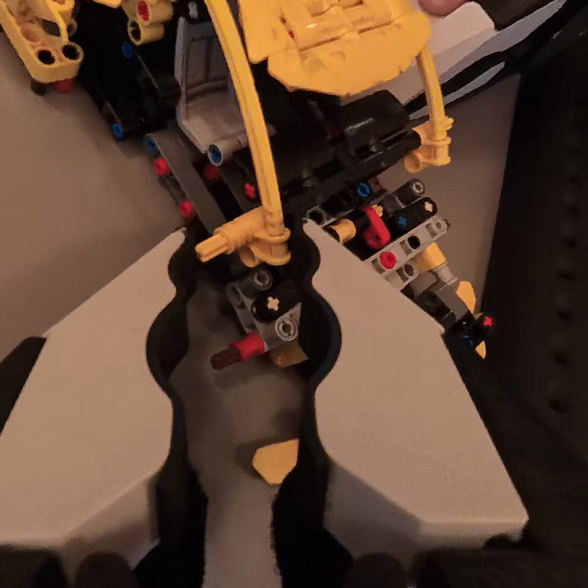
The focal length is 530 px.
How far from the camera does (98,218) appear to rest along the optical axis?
158 mm

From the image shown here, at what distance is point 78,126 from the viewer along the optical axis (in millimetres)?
163

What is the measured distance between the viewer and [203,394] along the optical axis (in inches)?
6.31

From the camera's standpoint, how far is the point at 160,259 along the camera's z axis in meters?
0.113

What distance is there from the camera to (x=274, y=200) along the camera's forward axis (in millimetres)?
131

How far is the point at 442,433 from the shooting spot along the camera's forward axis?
79mm

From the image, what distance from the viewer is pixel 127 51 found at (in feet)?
0.497

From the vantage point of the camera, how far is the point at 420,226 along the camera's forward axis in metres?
0.186

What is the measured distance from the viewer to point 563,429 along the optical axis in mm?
211
